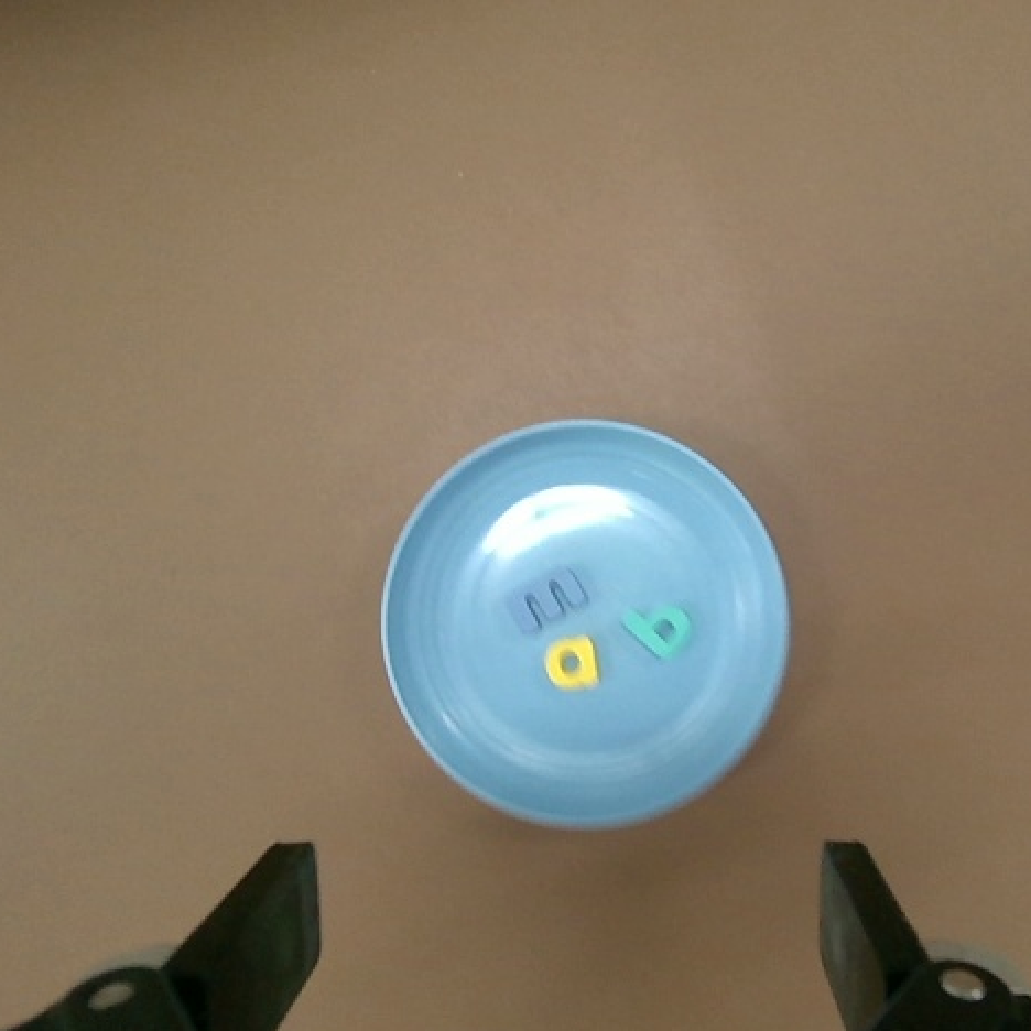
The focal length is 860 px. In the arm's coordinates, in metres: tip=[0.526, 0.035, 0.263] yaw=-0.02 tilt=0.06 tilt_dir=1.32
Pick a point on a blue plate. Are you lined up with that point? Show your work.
Blue plate: at (587, 615)
Spot straight below the gripper: (599, 646)
Gap right in the picture: about -0.006 m
Gap up in the picture: about 0.016 m
Picture right, in the arm's axes = (cos(yaw), sin(yaw)) = (cos(-0.02), sin(-0.02)) = (1.000, -0.020)
Picture up, in the arm's axes = (-sin(yaw), cos(yaw)) = (0.020, 1.000)
Move = gap right * picture right + gap up * picture up = -0.006 * (1.000, -0.020) + 0.016 * (0.020, 1.000) = (-0.006, 0.016) m
Goal = tip + move = (0.526, 0.035) + (-0.006, 0.016) = (0.520, 0.051) m
Distance to move = sqrt((-0.006)^2 + 0.016^2) = 0.017 m
Lined up (within 0.02 m)? 0.017 < 0.02, so yes
